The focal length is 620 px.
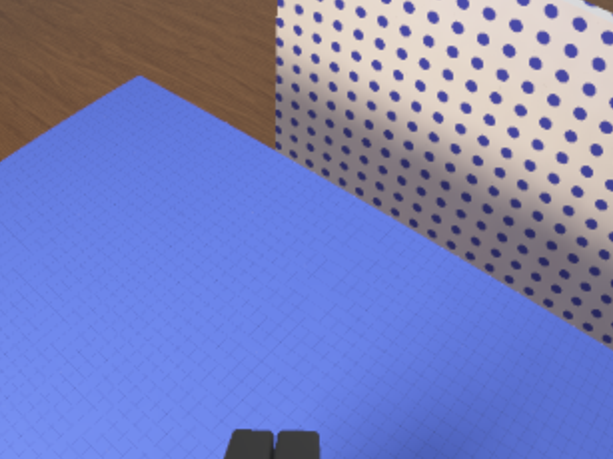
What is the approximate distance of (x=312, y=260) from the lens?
1.440 ft

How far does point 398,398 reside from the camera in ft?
1.210

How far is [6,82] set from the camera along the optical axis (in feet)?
5.987

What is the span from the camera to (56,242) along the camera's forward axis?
1.444 feet

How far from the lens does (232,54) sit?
6.360ft

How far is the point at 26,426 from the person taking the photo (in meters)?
0.342

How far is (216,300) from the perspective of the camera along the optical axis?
413mm

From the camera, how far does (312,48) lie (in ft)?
2.387
